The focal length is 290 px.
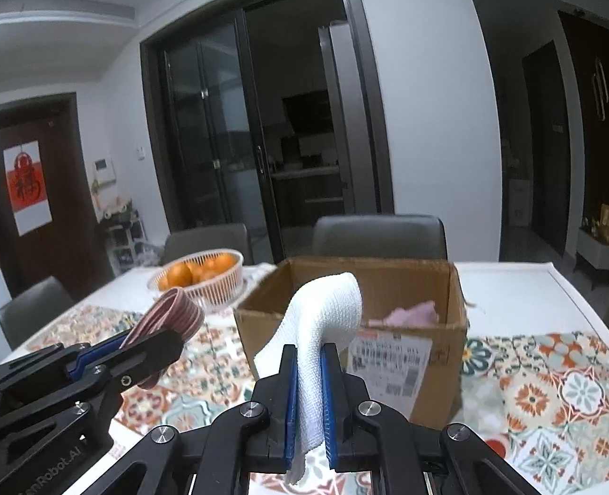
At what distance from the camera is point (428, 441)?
0.199 feet

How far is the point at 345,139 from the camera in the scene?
5.331 feet

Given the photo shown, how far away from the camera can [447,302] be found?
342 millimetres

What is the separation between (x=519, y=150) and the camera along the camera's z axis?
2.609 meters

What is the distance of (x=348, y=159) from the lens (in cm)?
165.8

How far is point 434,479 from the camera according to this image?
5.2 centimetres

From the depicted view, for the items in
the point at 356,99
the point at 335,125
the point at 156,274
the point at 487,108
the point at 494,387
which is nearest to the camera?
the point at 494,387

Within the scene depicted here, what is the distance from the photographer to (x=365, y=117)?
4.745ft

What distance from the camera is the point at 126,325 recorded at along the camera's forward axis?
23.97 inches

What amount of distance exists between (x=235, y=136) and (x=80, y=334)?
4.864ft

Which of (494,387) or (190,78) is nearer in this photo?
(494,387)

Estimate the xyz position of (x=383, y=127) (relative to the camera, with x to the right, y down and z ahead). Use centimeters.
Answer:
(39.0, -60.5, 133.3)

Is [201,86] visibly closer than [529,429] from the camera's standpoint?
No

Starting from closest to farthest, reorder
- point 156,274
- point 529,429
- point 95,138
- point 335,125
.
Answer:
1. point 529,429
2. point 156,274
3. point 335,125
4. point 95,138

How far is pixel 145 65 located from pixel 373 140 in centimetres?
171.6

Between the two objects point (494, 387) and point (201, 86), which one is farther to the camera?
point (201, 86)

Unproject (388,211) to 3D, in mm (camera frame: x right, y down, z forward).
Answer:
(437, -196, 1482)

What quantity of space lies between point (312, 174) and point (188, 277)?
3022mm

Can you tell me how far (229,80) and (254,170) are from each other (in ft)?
2.082

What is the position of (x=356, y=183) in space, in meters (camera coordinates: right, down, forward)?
(0.302, -0.377, 1.666)

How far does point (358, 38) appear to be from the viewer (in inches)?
47.09

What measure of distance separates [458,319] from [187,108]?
207.7 centimetres

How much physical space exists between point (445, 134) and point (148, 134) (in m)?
1.907
